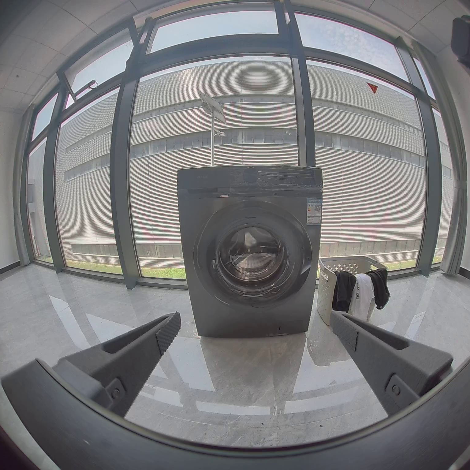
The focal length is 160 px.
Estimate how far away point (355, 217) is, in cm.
115.9
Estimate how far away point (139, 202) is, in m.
1.186
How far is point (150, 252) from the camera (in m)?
1.276
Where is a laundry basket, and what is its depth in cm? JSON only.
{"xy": [357, 265], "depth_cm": 95.6}
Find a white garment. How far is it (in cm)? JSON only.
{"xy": [363, 296], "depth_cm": 67.4}
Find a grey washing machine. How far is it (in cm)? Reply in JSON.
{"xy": [251, 222], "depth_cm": 63.3}
